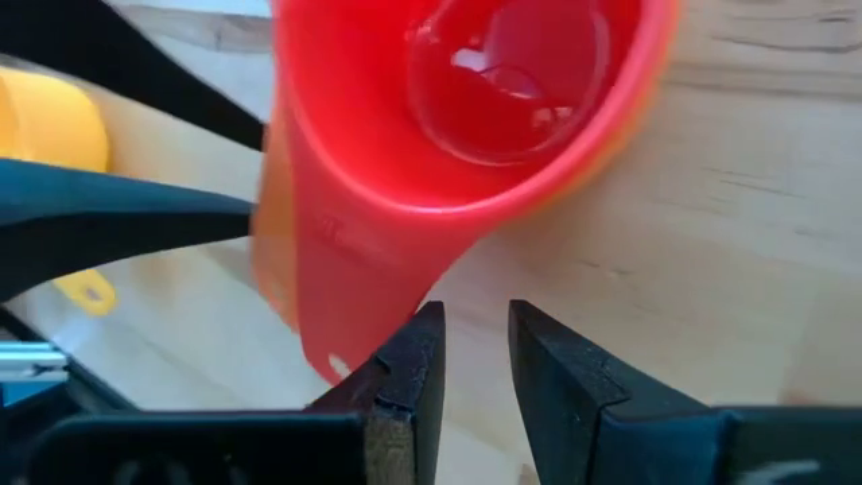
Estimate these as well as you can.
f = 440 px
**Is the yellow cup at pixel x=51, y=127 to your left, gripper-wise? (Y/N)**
Y.

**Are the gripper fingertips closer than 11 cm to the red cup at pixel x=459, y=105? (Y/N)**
Y.

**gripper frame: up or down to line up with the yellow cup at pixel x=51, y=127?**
Up.

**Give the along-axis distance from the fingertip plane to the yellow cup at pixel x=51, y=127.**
About 12.5 cm.

